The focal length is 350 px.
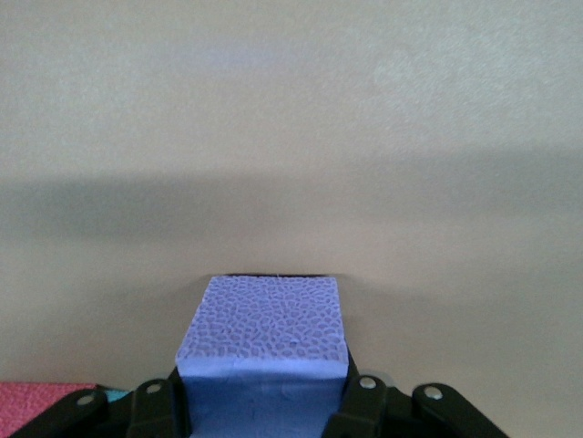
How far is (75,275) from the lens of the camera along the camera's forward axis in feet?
0.579

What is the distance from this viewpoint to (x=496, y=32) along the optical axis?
150mm

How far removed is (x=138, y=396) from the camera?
109 mm

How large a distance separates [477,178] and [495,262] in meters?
0.044

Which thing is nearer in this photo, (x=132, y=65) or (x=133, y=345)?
(x=132, y=65)

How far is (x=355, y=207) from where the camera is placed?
0.551 ft

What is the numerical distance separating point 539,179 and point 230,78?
15.0 centimetres

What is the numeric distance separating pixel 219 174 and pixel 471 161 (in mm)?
117

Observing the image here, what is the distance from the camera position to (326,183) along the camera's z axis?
0.165 metres

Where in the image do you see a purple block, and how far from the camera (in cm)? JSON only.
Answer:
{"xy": [265, 345], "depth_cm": 12.4}

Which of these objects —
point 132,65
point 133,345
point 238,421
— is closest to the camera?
point 238,421

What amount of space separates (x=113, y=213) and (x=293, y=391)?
0.384 ft

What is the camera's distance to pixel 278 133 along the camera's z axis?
0.526ft

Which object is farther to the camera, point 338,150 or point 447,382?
point 447,382

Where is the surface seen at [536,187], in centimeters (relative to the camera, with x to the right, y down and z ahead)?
(11.5, -1.6, 16.5)

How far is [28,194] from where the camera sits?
167 mm

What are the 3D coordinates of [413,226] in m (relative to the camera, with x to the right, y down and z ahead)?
(0.058, 0.003, 0.170)

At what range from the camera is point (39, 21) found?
0.493 ft
